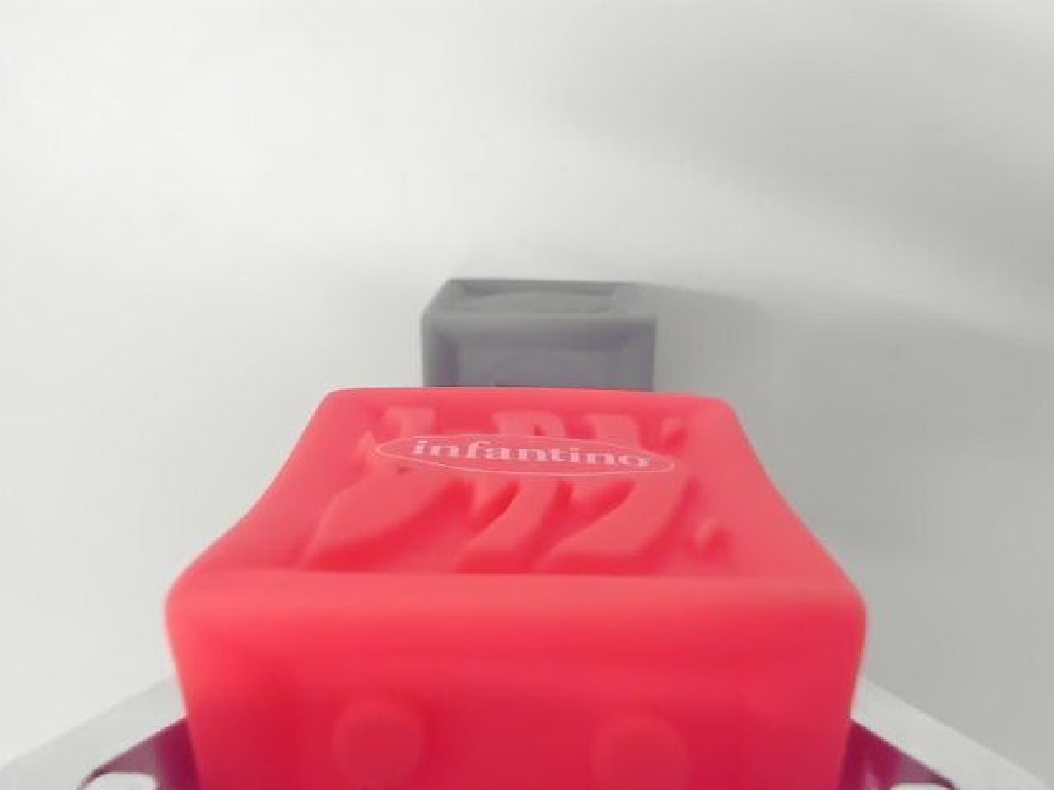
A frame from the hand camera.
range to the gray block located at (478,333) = 18.7 cm.
